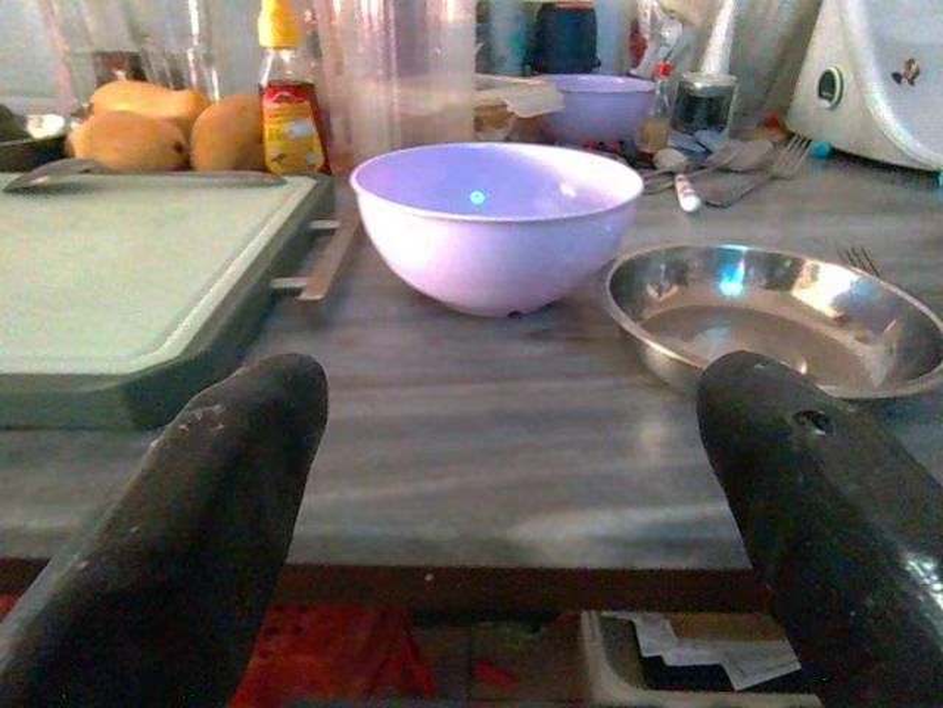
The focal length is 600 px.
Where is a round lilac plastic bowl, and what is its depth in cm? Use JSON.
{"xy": [501, 221], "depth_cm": 23.7}
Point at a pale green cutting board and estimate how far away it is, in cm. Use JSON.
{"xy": [118, 288], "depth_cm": 28.0}
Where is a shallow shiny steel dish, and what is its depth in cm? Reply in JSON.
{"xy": [781, 314], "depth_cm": 29.4}
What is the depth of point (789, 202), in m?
0.489
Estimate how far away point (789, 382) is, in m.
0.085
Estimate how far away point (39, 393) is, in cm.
21.0
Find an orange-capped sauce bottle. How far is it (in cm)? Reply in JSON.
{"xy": [291, 92], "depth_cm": 46.0}
